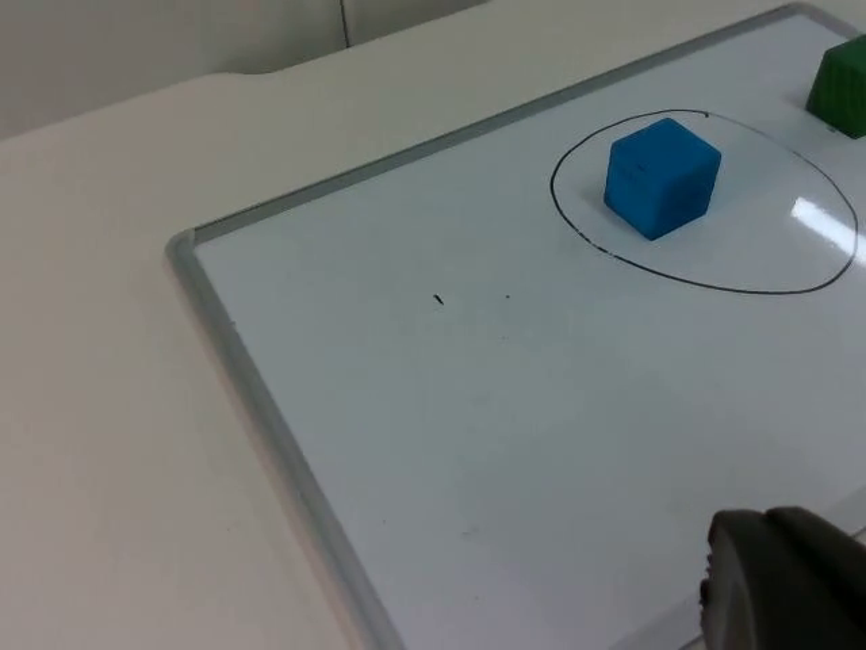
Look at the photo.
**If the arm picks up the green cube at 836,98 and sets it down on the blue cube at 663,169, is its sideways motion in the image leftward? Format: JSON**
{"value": "yes"}

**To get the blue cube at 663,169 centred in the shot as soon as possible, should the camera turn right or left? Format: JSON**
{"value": "right"}

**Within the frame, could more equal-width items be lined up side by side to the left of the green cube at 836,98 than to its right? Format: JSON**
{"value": "yes"}

